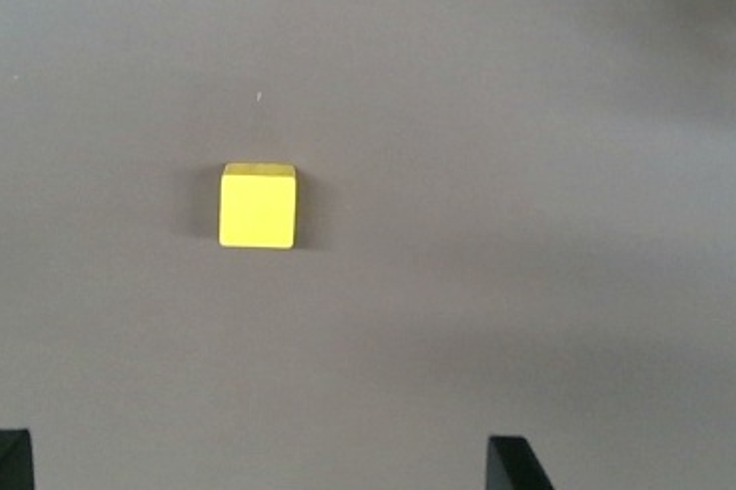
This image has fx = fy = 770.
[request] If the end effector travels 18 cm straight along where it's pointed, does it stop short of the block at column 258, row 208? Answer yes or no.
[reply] Yes.
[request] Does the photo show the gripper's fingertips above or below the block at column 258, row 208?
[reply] Below.
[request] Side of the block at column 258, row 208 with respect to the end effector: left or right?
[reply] Left.
